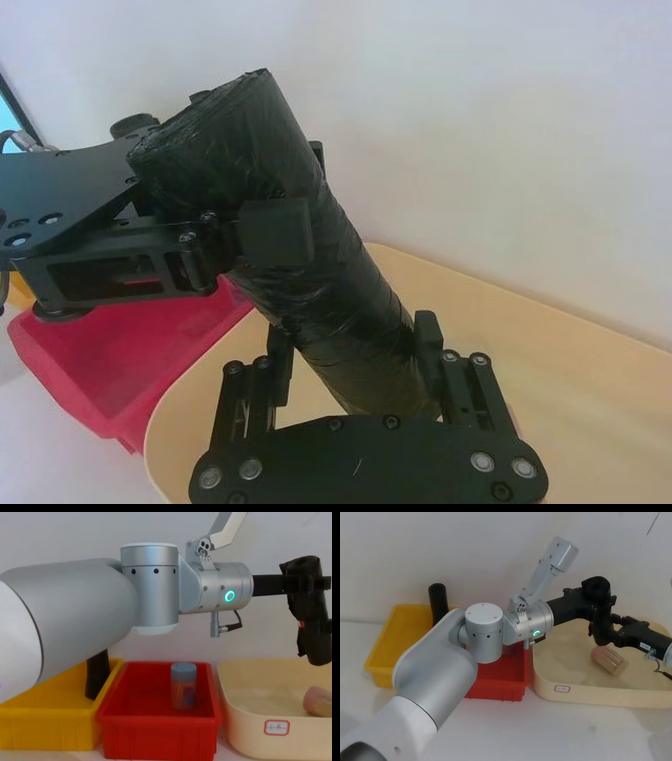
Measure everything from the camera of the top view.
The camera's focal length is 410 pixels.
(1) Depth of the garbage bag at (316,285) from the viewer? Tell me briefly.
Solution: Roughly 14.4 cm.
(2) How much greater is the camera distance to the spot at (150,357) than to the spot at (237,163)? Tell me briefly.
Solution: Just about 29.2 cm.
(3) Straight-line distance, the spot at (150,357) to the garbage bag at (316,285)? Tell me briefly.
Solution: roughly 32.5 cm
(4) If I'm looking through this camera, how far away is the spot at (564,481)? Answer in a sentence.
Solution: The camera is 27.8 cm from the spot at (564,481).
(5) distance from camera to the spot at (6,200)? Tell me briefly.
Solution: Around 12.0 cm.
(6) What is the distance between the camera and the spot at (463,171)? Tell me briefly.
Solution: Roughly 30.2 cm from the viewpoint.
(7) The spot at (237,163) to the spot at (386,76), how far? Tell me briefly.
Solution: Somewhere around 22.0 cm.
